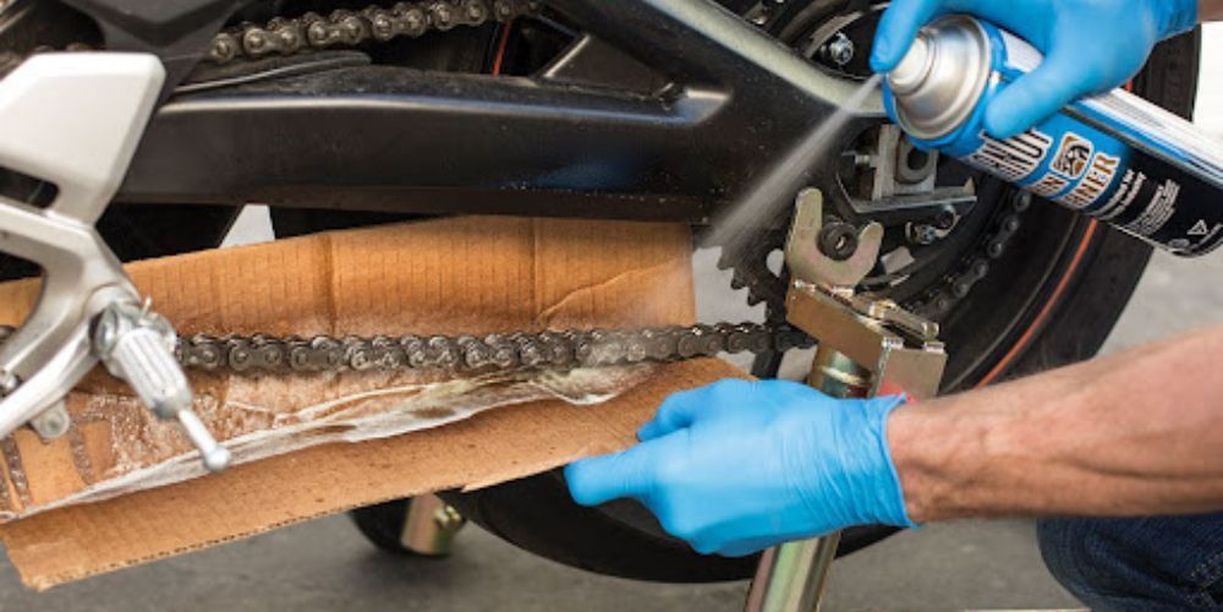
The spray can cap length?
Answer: About 66 millimeters.
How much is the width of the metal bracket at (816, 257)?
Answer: I'd put it at 51 millimeters.
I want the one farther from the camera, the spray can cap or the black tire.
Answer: The black tire is the farther one.
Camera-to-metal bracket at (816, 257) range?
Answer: 1210 millimeters from the camera.
